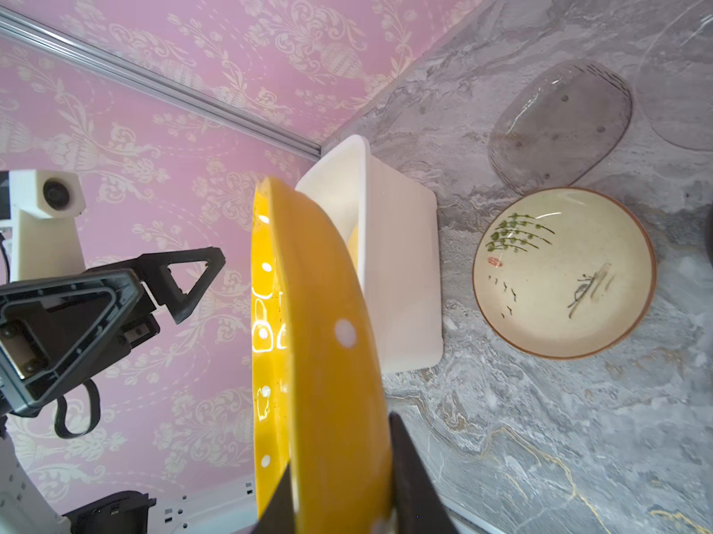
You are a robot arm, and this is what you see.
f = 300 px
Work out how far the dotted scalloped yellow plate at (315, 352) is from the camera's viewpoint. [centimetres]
That's 6.5 cm.
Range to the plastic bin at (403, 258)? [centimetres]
Depth: 42.2 cm.
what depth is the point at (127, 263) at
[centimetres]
It's about 26.0 cm away.
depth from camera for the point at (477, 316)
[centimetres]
The point at (477, 316) sits about 43.0 cm away.
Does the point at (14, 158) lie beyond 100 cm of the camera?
no
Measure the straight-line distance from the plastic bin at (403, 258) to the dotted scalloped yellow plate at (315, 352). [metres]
0.366 m or so.
